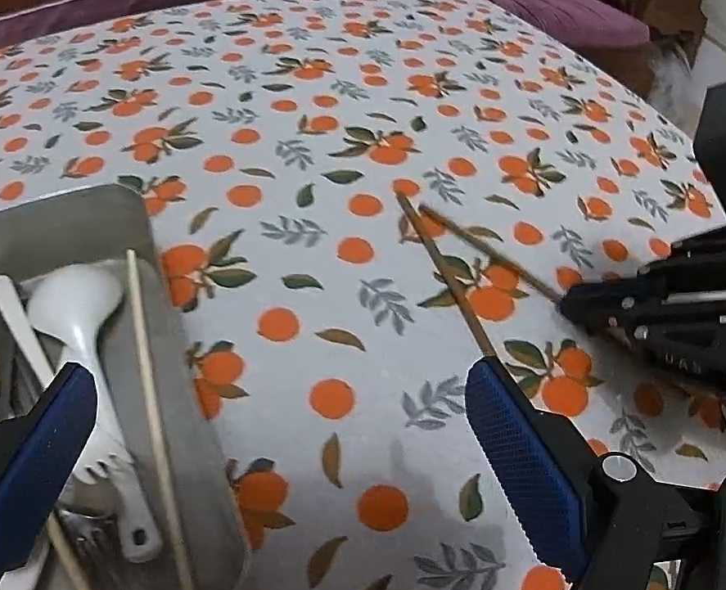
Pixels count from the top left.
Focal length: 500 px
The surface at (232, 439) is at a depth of 8.3 inches.
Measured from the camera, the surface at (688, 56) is 54.1 inches away.
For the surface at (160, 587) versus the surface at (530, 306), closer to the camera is the surface at (160, 587).
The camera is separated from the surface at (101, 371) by 8.3 inches.
